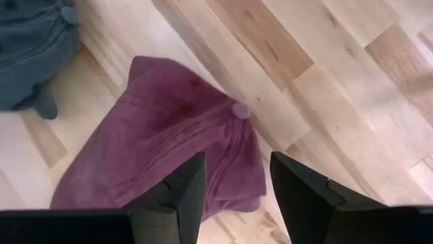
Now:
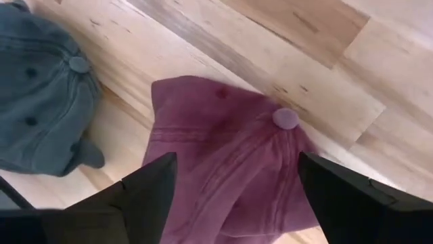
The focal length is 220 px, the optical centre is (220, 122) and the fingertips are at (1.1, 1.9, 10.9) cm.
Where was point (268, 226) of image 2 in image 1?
[206, 188]
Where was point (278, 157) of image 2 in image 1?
[227, 137]
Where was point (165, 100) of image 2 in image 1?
[145, 71]
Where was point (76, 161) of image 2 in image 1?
[31, 101]
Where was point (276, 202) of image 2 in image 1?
[217, 170]
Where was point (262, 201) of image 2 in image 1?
[207, 167]
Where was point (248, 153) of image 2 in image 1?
[205, 128]
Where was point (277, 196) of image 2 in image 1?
[219, 166]
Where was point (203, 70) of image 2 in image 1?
[184, 60]
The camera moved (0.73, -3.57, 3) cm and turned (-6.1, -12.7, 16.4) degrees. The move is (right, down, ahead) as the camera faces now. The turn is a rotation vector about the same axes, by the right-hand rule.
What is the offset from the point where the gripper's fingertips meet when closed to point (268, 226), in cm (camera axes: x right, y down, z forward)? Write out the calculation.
Match in image 1: (206, 188)
Lens distortion: small
With the camera's turn undone = (206, 188) rotated by (6.1, 12.7, -16.4) degrees = (270, 159)
Parallax in y = 159 - 226 = -67 px
Pixels from centre = 159 - 122 = 37 px
Depth = (focal length * move down - pixels from centre * move ahead) / parallax = (220 * (-3.57) - 37 * 3) / (-67) = (-785.4 - 111) / (-67) = -896.4 / (-67) = 13.4 cm
Right of the camera = (x - centre x) * depth / focal length = (268 - 220) * 13.4 / 220 = 2.9 cm
Down from the camera = (y - centre y) * depth / focal length = (226 - 122) * 13.4 / 220 = 6.3 cm
From the fingertips = (right, down, depth) - fingertips = (2.9, 6.3, 13.4) - (1.1, 1.9, 10.9) = (1.8, 4.4, 2.5) cm
Between the fingers? no
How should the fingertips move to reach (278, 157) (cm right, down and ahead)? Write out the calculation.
Match in image 1: (227, 137)
Lens distortion: small
With the camera's turn undone = (227, 137) rotated by (6.1, 12.7, -16.4) degrees = (277, 104)
Parallax in y = 104 - 157 = -53 px
Pixels from centre = 104 - 122 = -18 px
Depth = (focal length * move down - pixels from centre * move ahead) / parallax = (220 * (-3.57) - (-18) * 3) / (-53) = (-785.4 - (-54)) / (-53) = -731.4 / (-53) = 13.8 cm
Right of the camera = (x - centre x) * depth / focal length = (278 - 220) * 13.8 / 220 = 3.6 cm
Down from the camera = (y - centre y) * depth / focal length = (157 - 122) * 13.8 / 220 = 2.2 cm
From the fingertips = (right, down, depth) - fingertips = (3.6, 2.2, 13.8) - (1.1, 1.9, 10.9) = (2.5, 0.3, 2.9) cm
Between the fingers? no
